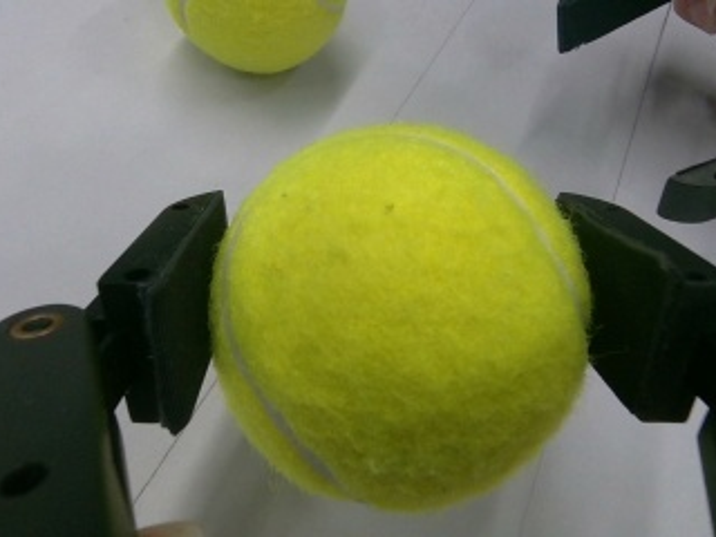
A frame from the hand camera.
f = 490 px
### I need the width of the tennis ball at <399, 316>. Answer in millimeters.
65 mm

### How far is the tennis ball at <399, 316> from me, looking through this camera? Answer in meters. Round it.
0.07 m

